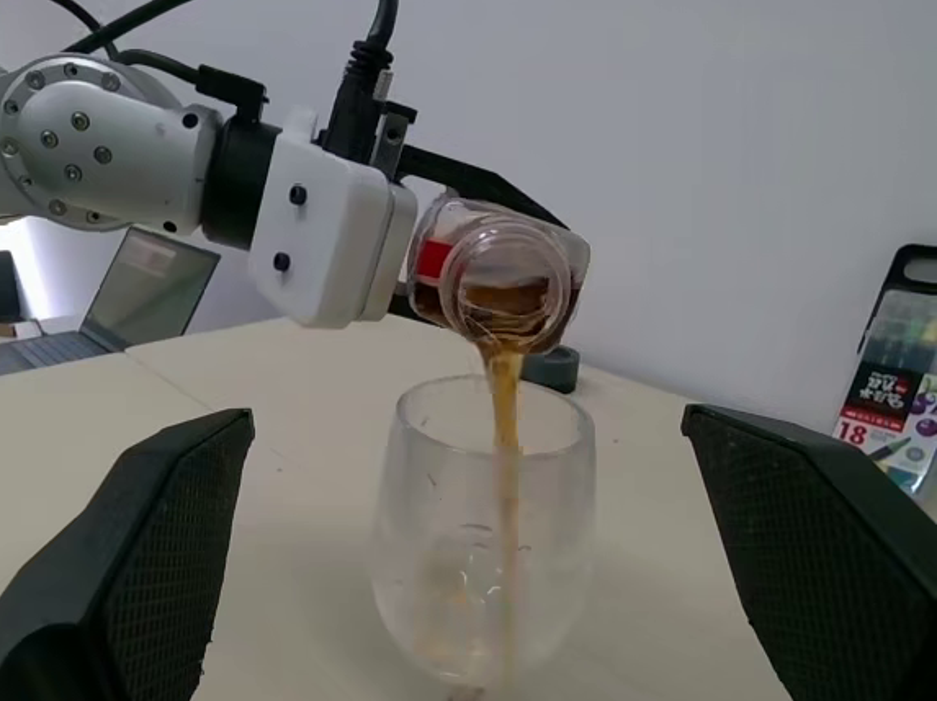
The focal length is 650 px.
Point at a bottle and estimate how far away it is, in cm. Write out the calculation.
Location: (488, 254)
Endpoints: (411, 248), (574, 306)
Apparent size = √((574 - 411)² + (306 - 248)²) = 173 px
Physical size ≈ 4.9 cm
Depth = focal length × physical size / apparent size = 650 × 4.9 / 173 = 18.4 cm
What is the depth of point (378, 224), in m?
0.186
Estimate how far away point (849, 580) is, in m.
0.065
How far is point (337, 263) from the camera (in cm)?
18.3
